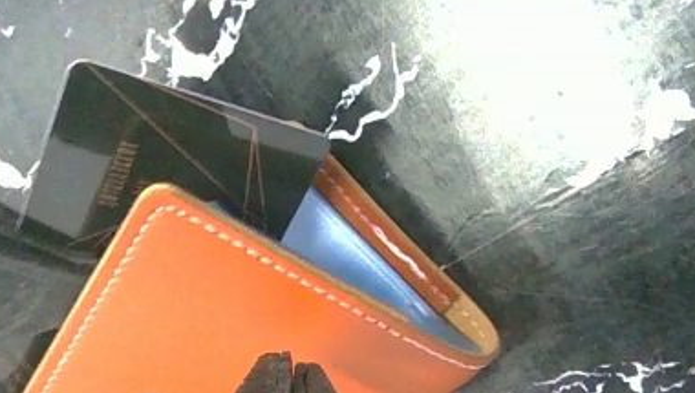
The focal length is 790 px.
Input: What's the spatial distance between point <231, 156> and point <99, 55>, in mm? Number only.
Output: 79
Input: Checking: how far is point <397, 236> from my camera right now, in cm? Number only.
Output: 18
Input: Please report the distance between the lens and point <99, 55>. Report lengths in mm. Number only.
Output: 215
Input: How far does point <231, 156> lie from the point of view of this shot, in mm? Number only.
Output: 157
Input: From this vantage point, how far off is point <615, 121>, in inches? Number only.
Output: 6
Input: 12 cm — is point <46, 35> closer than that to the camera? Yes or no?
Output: No
